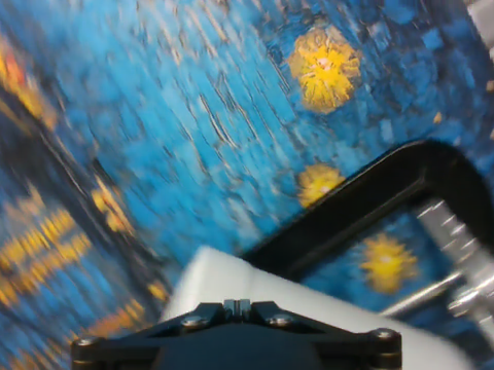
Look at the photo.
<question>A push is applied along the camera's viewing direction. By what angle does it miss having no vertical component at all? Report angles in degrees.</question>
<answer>~71°</answer>
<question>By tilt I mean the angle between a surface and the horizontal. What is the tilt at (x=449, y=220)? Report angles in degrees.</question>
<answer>~1°</answer>
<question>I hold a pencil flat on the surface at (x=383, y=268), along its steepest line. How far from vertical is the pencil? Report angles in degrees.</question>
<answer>~89°</answer>
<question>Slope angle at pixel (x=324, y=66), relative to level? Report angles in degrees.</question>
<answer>~0°</answer>
